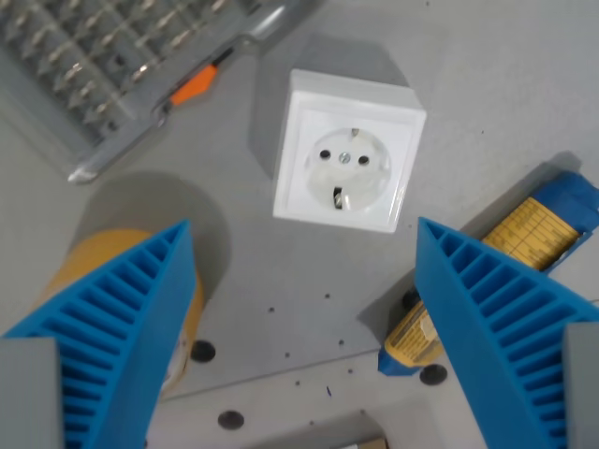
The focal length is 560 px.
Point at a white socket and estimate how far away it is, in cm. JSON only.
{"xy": [352, 130], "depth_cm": 25.9}
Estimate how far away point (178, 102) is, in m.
0.274
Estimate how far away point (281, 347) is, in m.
0.365
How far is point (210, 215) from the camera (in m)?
0.322
